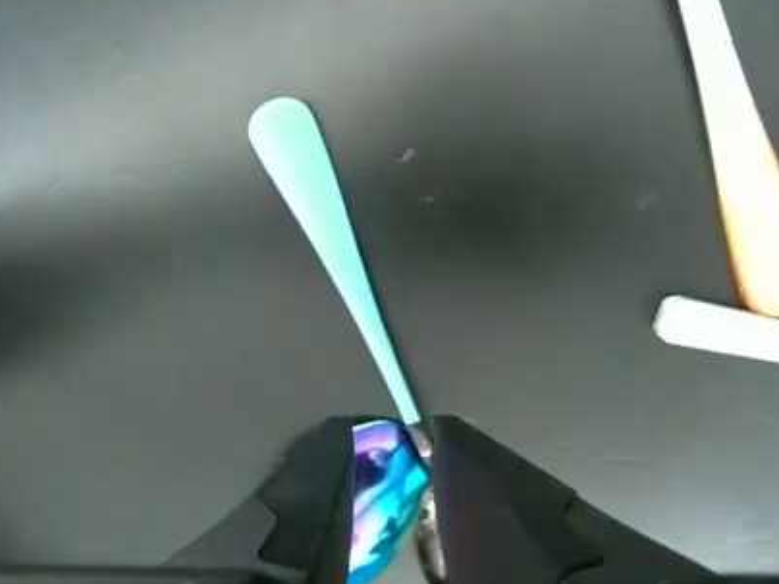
**Question:** If the gripper shifted slightly right, as seen from its camera, would its distance to the orange-handled spoon located at x=752, y=191 become smaller or larger?
**Answer:** smaller

**Question:** Shove the teal handle located at x=324, y=222 away from the orange-handled spoon located at x=752, y=191: does it go left or right in this picture?
**Answer:** left

